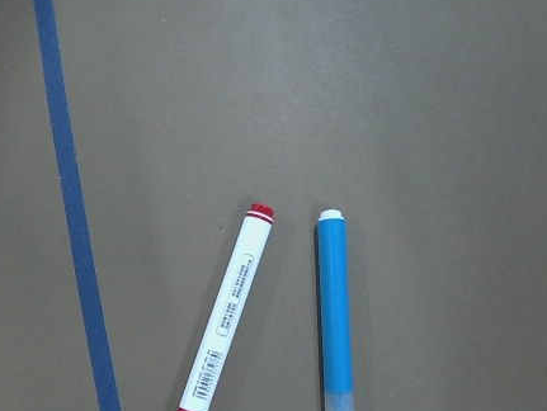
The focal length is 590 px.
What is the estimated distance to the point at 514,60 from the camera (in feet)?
1.24

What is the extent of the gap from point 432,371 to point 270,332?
9.3 cm

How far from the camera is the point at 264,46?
35.7 cm

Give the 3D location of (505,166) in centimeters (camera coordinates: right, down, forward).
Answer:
(14.2, -2.4, 35.8)

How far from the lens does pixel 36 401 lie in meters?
0.29

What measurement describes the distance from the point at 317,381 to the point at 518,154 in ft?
0.61

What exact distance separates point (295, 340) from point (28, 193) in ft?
0.54

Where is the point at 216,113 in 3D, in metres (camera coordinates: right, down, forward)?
(-0.033, -0.053, 0.343)

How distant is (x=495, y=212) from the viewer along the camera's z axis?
1.148 ft

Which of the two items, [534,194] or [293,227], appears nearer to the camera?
[293,227]

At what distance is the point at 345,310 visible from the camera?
313mm

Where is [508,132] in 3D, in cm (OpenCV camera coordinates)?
(14.5, -4.5, 36.4)

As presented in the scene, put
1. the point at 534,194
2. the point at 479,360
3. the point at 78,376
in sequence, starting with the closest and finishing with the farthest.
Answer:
1. the point at 78,376
2. the point at 479,360
3. the point at 534,194

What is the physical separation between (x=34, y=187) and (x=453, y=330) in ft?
0.80

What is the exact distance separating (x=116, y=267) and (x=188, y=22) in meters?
0.15

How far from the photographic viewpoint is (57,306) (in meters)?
0.31

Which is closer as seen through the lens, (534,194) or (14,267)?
(14,267)

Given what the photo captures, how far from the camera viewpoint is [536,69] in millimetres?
377

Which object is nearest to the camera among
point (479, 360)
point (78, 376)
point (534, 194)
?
point (78, 376)

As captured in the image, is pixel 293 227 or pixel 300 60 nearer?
pixel 293 227

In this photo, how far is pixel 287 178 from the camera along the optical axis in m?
0.34

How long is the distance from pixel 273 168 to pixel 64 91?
124mm

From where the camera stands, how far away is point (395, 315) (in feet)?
1.07
